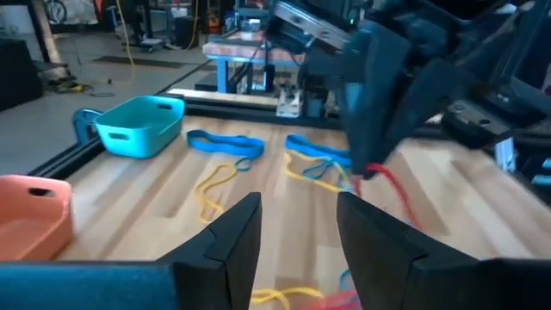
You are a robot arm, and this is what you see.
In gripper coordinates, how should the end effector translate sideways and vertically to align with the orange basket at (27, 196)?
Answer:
Left: 29.0 cm, down: 9.2 cm.
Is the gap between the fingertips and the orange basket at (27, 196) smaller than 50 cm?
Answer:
Yes.
